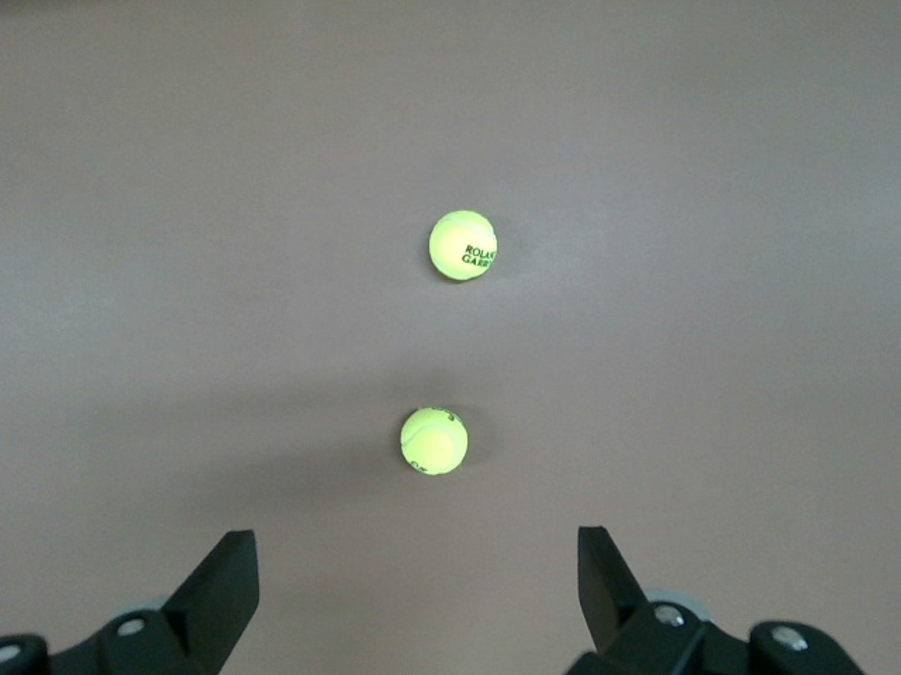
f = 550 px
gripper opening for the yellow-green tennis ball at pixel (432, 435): 6.4 cm
